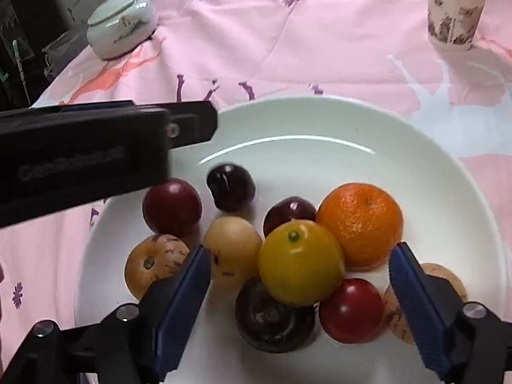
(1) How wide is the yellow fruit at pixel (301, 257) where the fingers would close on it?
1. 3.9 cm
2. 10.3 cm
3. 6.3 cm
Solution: 1. 3.9 cm
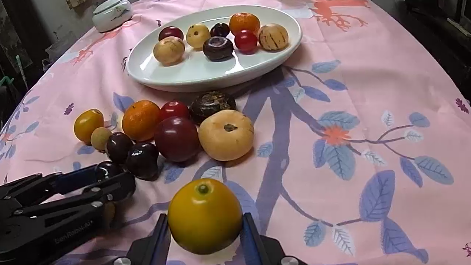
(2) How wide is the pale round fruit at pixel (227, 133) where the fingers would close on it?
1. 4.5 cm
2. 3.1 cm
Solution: 1. 4.5 cm
